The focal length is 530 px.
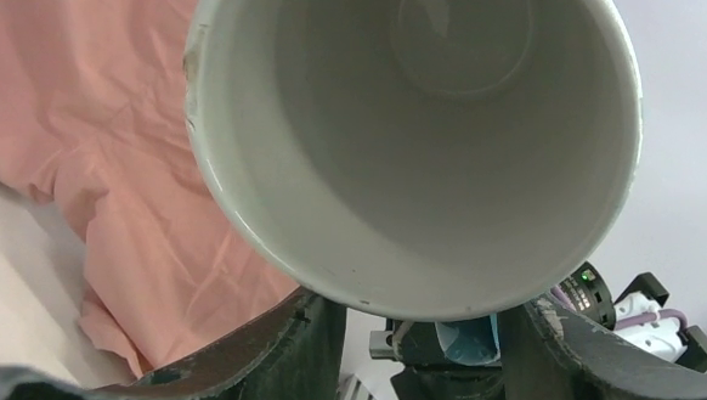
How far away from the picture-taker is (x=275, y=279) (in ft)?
1.702

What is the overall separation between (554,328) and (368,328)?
0.751m

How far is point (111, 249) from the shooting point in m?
0.467

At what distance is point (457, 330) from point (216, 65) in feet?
0.446

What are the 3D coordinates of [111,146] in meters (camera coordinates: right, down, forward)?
(-0.216, -0.048, 0.507)

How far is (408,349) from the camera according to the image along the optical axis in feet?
0.708

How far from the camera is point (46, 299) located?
475 mm

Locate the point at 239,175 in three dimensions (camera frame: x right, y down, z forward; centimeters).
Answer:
(-2.2, -0.5, 10.9)

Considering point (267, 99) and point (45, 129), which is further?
point (45, 129)

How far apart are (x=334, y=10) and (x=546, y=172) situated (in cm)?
6.6

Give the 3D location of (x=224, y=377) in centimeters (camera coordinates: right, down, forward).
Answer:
(-1.7, 2.4, 7.4)

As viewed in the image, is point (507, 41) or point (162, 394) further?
point (507, 41)

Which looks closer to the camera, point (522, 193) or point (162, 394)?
point (162, 394)

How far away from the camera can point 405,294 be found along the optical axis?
105 millimetres

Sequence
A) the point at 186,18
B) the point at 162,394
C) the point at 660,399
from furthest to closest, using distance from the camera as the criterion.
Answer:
the point at 186,18
the point at 162,394
the point at 660,399

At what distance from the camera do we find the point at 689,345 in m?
0.399

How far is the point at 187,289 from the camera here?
51.2cm

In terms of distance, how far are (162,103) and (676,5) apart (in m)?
0.642

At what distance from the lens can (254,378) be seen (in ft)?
0.243

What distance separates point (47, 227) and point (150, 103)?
0.520ft

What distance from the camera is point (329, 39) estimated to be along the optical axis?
0.135 meters

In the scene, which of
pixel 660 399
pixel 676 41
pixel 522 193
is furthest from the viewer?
pixel 676 41

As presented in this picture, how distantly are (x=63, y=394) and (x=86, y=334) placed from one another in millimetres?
496
